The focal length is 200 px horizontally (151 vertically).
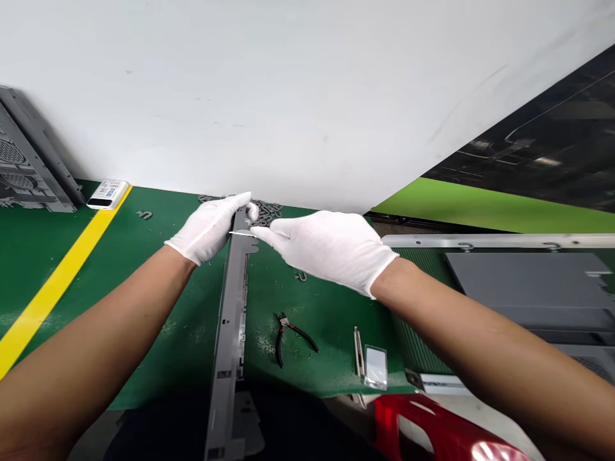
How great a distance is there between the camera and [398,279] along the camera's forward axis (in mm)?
187

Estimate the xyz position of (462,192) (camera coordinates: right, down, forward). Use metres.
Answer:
(0.668, -0.225, 1.028)

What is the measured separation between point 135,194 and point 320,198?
0.647m

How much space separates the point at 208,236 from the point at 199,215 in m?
0.040

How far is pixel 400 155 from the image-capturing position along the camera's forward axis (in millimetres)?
608

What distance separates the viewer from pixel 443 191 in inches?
40.77

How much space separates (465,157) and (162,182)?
1461 millimetres

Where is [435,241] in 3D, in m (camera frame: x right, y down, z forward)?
(0.387, 0.046, 0.709)

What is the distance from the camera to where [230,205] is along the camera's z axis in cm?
25.3

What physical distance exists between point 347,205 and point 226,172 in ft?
1.585

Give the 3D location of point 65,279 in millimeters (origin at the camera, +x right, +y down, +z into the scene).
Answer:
(-607, 163, 416)

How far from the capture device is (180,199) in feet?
2.149

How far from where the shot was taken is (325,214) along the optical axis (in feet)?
0.701

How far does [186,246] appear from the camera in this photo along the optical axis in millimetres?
224

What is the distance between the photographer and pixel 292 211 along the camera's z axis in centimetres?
85.9

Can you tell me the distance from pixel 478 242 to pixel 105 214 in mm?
1121

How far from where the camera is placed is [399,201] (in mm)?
1164
